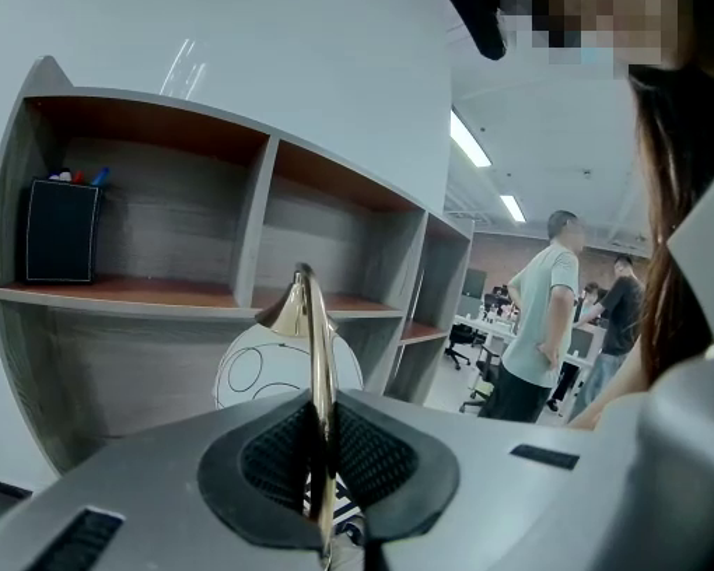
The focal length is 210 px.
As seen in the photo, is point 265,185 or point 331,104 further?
point 331,104

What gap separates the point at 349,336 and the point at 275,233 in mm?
297

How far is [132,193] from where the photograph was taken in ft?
0.60

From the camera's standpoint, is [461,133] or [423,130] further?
[461,133]

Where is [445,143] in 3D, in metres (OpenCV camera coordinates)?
(0.330, -0.499, 0.662)

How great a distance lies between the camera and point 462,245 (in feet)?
1.90

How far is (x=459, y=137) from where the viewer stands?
165.3 centimetres

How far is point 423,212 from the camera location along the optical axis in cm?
39.7

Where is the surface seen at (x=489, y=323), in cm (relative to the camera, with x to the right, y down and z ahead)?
(150.8, 42.7, 225.6)

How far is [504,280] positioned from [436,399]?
3.69 meters

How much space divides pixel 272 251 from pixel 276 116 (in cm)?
25.2

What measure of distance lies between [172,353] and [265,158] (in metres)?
0.34

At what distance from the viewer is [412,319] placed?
0.67 metres

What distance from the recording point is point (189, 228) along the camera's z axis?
252mm

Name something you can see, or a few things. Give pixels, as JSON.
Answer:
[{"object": "brass stem", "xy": [317, 351]}, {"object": "globe shade", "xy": [255, 370]}]

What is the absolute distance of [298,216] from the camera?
371 mm

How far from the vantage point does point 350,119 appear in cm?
40.2

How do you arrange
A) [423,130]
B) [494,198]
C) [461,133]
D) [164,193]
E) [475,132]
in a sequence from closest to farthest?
[164,193]
[423,130]
[461,133]
[475,132]
[494,198]
